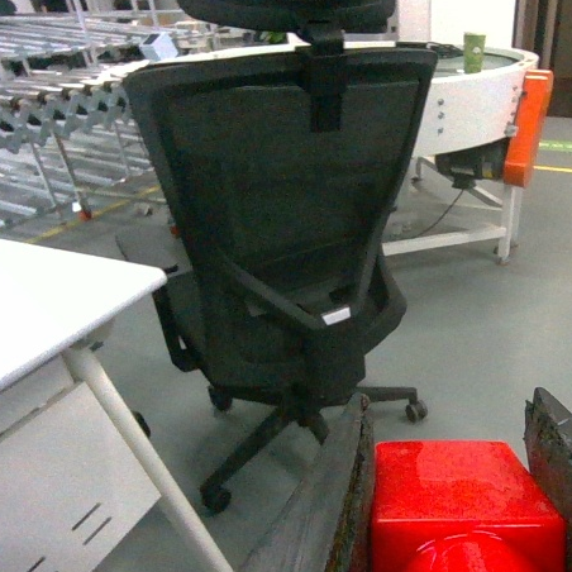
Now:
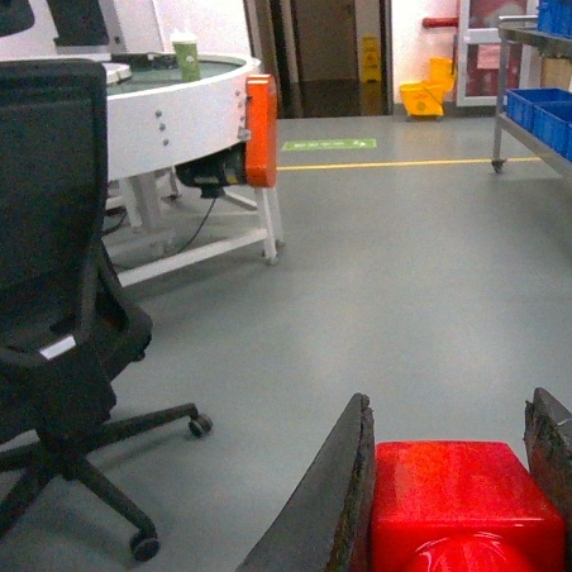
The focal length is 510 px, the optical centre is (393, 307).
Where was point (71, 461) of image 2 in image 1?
[311, 412]
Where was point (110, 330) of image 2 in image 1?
[373, 307]
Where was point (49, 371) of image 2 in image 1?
[325, 335]
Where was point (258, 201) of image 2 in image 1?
[504, 199]
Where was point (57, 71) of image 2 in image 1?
[402, 59]
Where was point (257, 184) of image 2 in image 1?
[512, 182]
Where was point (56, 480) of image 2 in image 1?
[293, 423]
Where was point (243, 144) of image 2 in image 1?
[507, 140]
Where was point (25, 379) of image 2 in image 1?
[306, 337]
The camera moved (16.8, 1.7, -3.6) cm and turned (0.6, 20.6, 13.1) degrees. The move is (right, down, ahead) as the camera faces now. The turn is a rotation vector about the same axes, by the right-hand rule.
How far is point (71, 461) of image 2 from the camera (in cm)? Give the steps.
Match in image 1: (311, 412)
Lens distortion: small
Corrected for the turn = (311, 412) rotated by (-0.6, -20.6, -13.1) degrees = (135, 472)
Shift in x = 135 − 71 = 64 px
Pixels from centre = 135 − 393 = -258 px
Depth = (focal length × move right − pixels from centre × move ahead) ÷ shift = (510 × 16.8 − (-258) × (-3.6)) ÷ 64 = (8568 − 928.8) ÷ 64 = 7639.2 ÷ 64 = 119.4 cm
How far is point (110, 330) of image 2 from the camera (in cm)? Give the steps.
Match in image 1: (373, 307)
Lens distortion: small
Corrected for the turn = (373, 307) rotated by (-0.6, -20.6, -13.1) degrees = (181, 340)
Shift in x = 181 − 110 = 71 px
Pixels from centre = 181 − 393 = -212 px
Depth = (focal length × move right − pixels from centre × move ahead) ÷ shift = (510 × 16.8 − (-212) × (-3.6)) ÷ 71 = (8568 − 763.2) ÷ 71 = 7804.8 ÷ 71 = 109.9 cm
